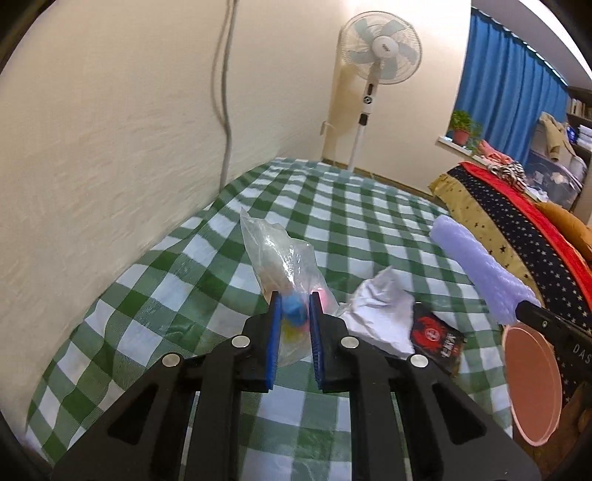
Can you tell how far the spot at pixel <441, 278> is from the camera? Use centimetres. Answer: Looks like 28.1 cm.
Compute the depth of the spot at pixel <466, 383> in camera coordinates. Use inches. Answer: Roughly 6.0 in.
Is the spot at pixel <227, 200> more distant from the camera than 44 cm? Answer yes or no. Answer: No.
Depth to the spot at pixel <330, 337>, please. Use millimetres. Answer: Close to 83 mm.
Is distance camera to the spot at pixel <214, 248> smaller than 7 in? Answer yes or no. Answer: No.
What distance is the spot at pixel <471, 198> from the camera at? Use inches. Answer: Estimated at 27.6 in.
